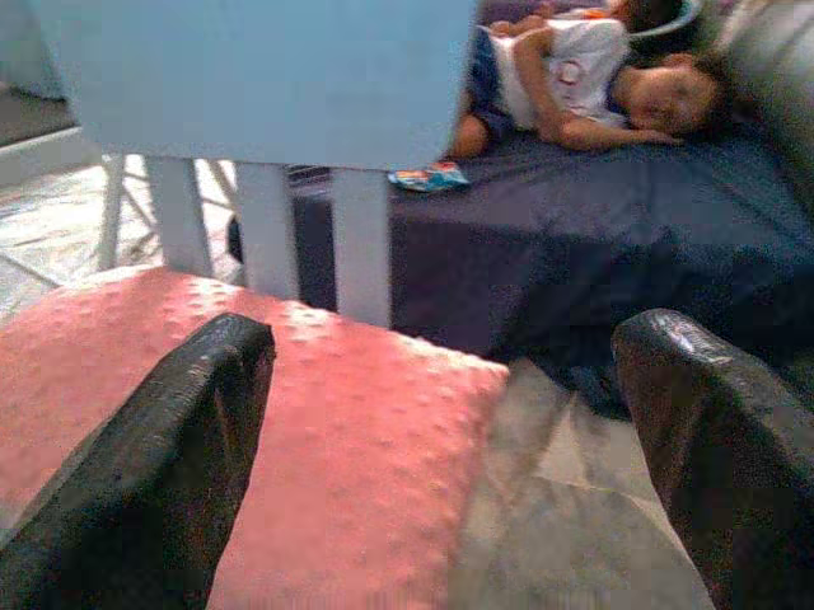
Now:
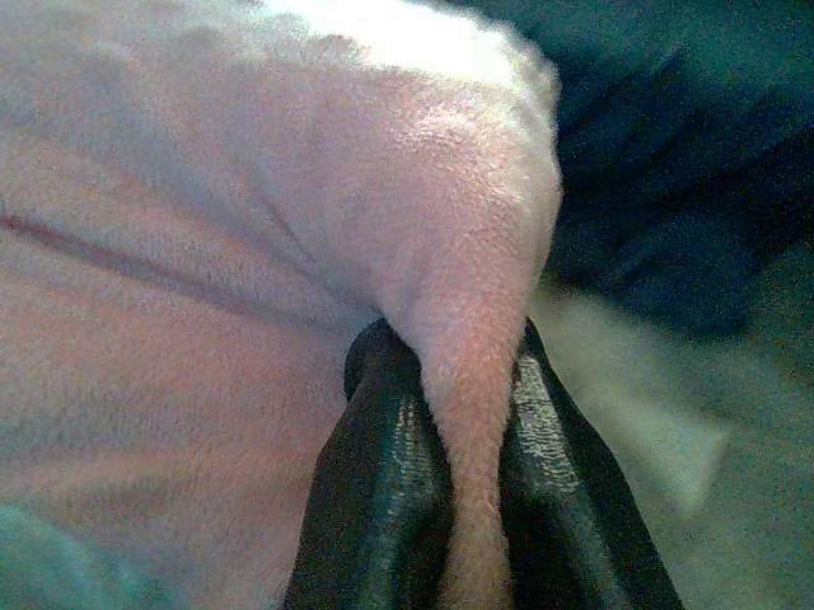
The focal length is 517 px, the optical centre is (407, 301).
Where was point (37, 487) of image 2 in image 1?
out of view
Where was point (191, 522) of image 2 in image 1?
out of view
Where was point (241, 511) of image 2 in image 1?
out of view
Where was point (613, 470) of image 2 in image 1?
on the gripper
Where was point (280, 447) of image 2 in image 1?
out of view
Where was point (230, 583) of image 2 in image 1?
out of view
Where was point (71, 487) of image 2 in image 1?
out of view
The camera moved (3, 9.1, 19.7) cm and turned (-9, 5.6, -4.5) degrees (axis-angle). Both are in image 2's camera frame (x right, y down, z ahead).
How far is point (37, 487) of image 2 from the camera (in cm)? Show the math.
Same point in image 1: out of view, so can't triangulate
Depth by eye: about 7.9 cm
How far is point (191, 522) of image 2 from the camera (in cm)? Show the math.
Same point in image 1: out of view, so can't triangulate
Depth by eye: about 8.1 cm
